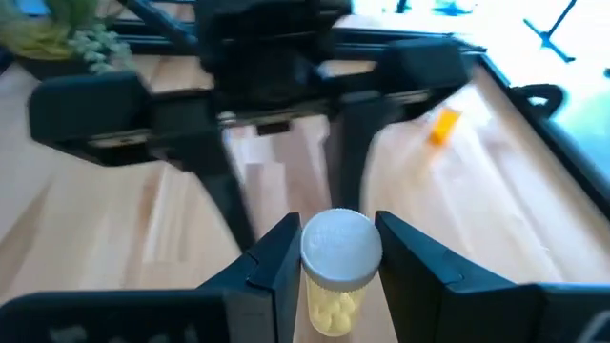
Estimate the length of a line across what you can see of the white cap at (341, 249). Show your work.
Actual size ~ 2.6 cm
Edge pixels: (341, 209), (341, 291)
Size in pixels = 291 - 209 = 82 px
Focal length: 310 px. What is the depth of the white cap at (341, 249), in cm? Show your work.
Depth = focal length * actual size / size in pixels = 310 * 2.6 / 82 = 9.8 cm
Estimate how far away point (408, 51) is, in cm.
15.2
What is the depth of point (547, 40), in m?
2.572
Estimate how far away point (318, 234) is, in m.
0.097
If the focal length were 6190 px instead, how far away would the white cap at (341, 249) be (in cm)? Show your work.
Depth = focal length * actual size / size in pixels = 6190 * 2.6 / 82 = 196.3 cm
